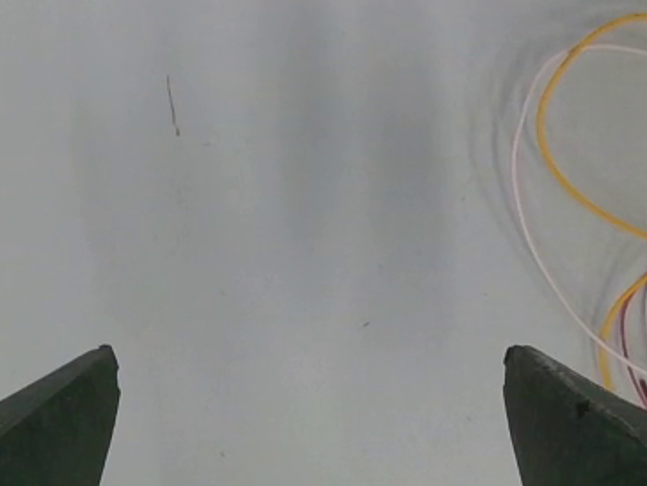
Query: So how far away from us is point (319, 82) in this picture?
[A] 27.8 centimetres
[B] 55.2 centimetres
Result: A
Query: How big is the depth gap between point (215, 152) and point (7, 419)?
[A] 43.4 centimetres
[B] 19.8 centimetres
[C] 95.3 centimetres
Result: B
Query: I want to know how far point (464, 235) is from the camera.
[A] 26.7 centimetres
[B] 54.6 centimetres
[C] 111.5 centimetres
Result: A
Query: Please verify whether the lens is less than 39 centimetres from point (578, 221).
[A] No
[B] Yes
Result: B
Query: Camera distance of point (399, 175)?
[A] 27.2 centimetres
[B] 16.4 centimetres
[C] 45.2 centimetres
Result: A
